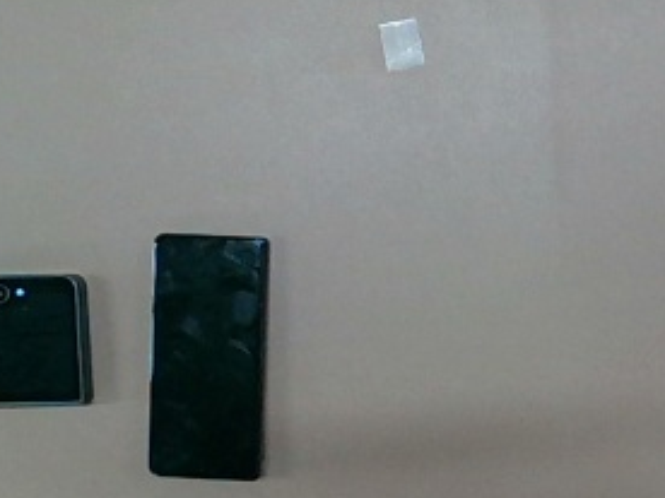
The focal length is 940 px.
If the flip phone were slid straight up to the top edge of the photo, would it still be in the left half?

yes

If a hand at the photo's centre reaches for the flip phone, does it go left or right?

left

